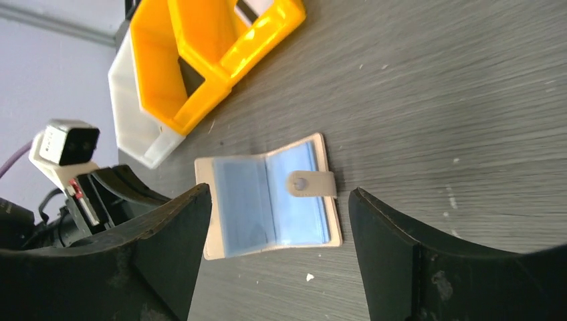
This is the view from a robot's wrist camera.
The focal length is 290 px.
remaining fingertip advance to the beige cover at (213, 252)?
23mm

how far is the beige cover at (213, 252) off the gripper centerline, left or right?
64mm to the left

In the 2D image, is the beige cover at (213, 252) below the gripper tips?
yes

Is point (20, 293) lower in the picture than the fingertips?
yes

